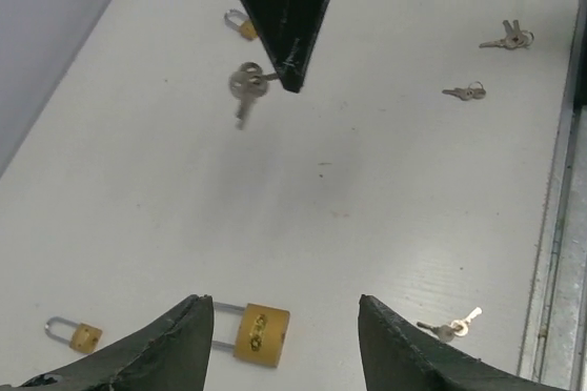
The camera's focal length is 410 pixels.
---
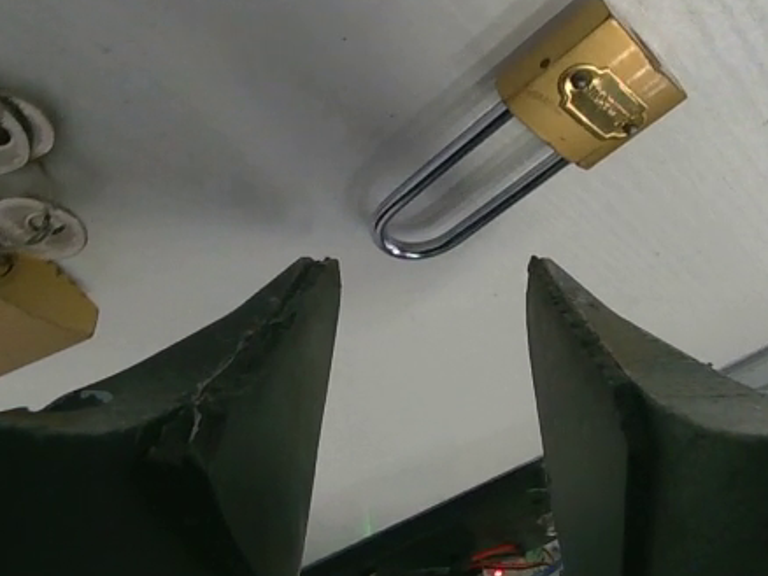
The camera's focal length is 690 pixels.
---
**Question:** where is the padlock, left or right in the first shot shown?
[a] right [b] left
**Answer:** b

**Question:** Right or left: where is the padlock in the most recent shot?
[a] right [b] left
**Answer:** a

